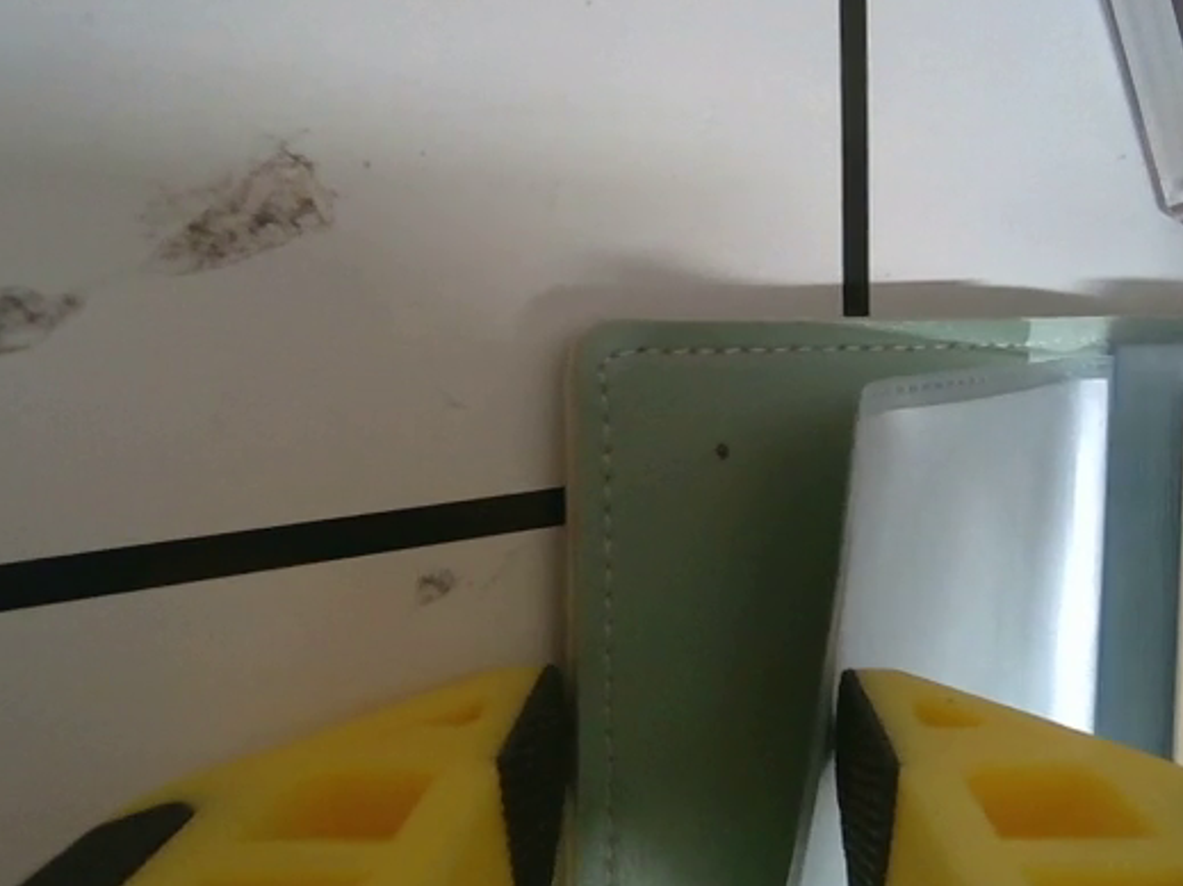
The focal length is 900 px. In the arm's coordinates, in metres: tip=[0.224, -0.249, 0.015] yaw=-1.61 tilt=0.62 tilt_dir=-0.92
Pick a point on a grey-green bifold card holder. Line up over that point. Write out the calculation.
Grey-green bifold card holder: pixel (705, 579)
Going straight down, the gripper lands at: (683, 694)
Gap right in the picture: about 0.004 m
Gap up in the picture: about 0.012 m
Picture right, in the arm's axes = (cos(yaw), sin(yaw)) = (cos(-1.61), sin(-1.61)) = (-0.039, -0.999)
Picture up, in the arm's axes = (-sin(yaw), cos(yaw)) = (0.999, -0.039)
Move = gap right * picture right + gap up * picture up = 0.004 * (-0.039, -0.999) + 0.012 * (0.999, -0.039) = (0.012, -0.004) m
Target = tip + move = (0.224, -0.249) + (0.012, -0.004) = (0.236, -0.253) m
Distance to move = sqrt(0.012^2 + (-0.004)^2) = 0.013 m
Lined up before the move (within 0.02 m)? 0.013 < 0.02, so yes
